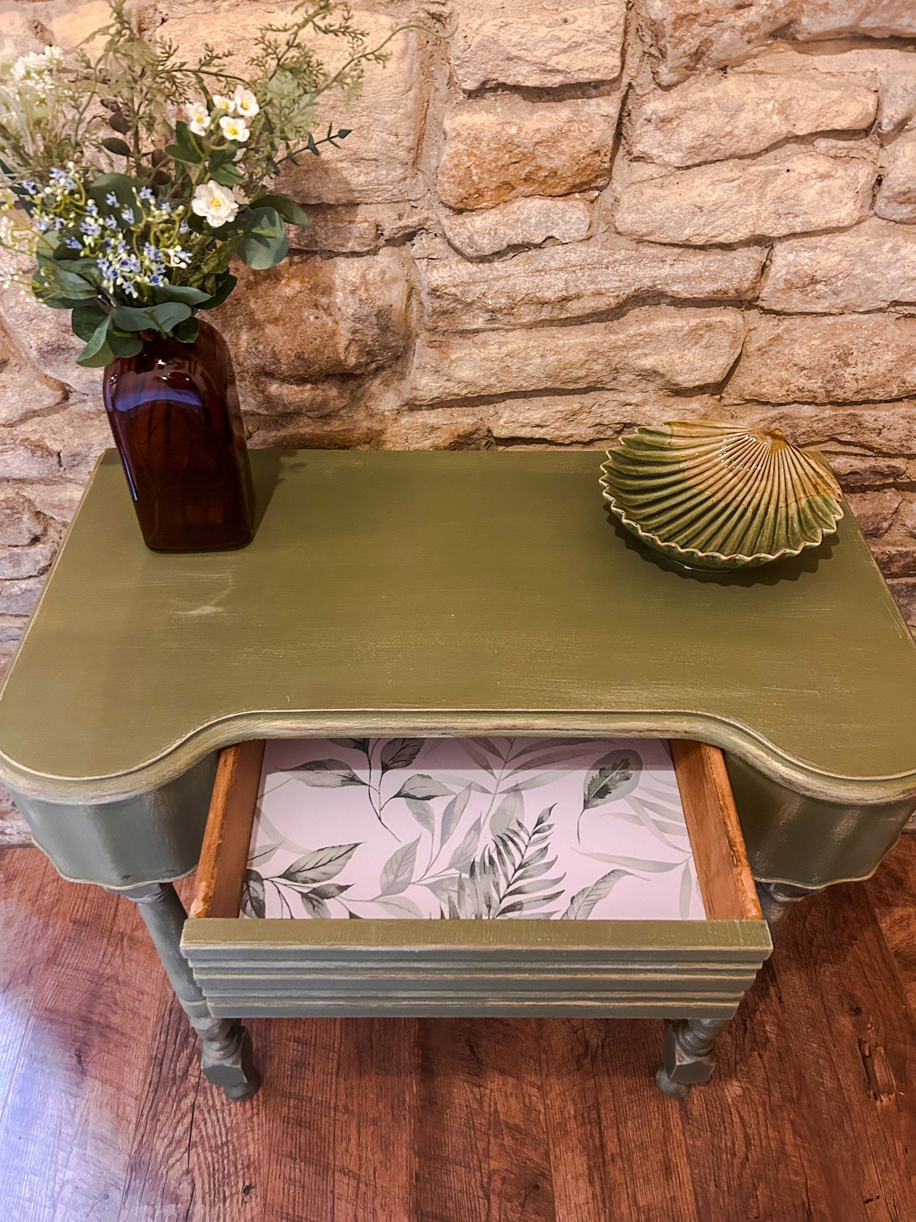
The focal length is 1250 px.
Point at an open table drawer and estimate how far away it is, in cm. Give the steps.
Pixel: (475, 945)
Endpoints: (197, 891), (754, 896)
Apparent size = √((754 - 197)² + (896 - 891)²) = 557 px
Physical size ≈ 42.8 cm
Distance = focal length · physical size / apparent size = 1250 · 42.8 / 557 = 96.1 cm
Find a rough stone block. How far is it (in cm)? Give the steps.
Pixel: (579, 282)
Endpoints: (423, 297), (762, 263)
Apparent size = √((762 - 423)² + (297 - 263)²) = 341 px
Physical size ≈ 31.3 cm
Distance = focal length · physical size / apparent size = 1250 · 31.3 / 341 = 114.7 cm
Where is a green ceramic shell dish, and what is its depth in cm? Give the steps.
Pixel: (721, 494)
Endpoints: (601, 477), (840, 511)
Apparent size = √((840 - 601)² + (511 - 477)²) = 241 px
Physical size ≈ 20.7 cm
Distance = focal length · physical size / apparent size = 1250 · 20.7 / 241 = 107.4 cm
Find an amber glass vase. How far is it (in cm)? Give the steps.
Pixel: (182, 444)
Endpoints: (160, 336), (204, 549)
Apparent size = √((204 - 160)² + (549 - 336)²) = 217 px
Physical size ≈ 17.9 cm
Distance = focal length · physical size / apparent size = 1250 · 17.9 / 217 = 103.1 cm
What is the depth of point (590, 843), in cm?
111.4
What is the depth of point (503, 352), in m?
1.196
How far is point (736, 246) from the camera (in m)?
1.141
